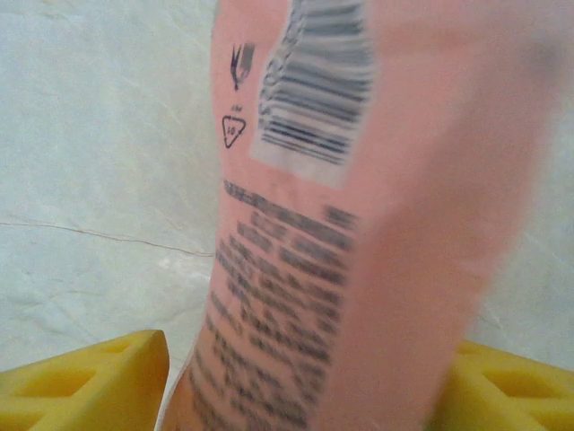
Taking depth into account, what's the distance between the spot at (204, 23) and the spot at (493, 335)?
13.4 centimetres
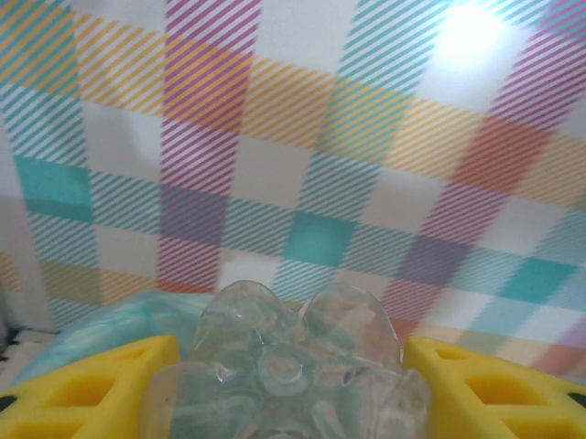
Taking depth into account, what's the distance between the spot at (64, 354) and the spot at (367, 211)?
36.4 centimetres
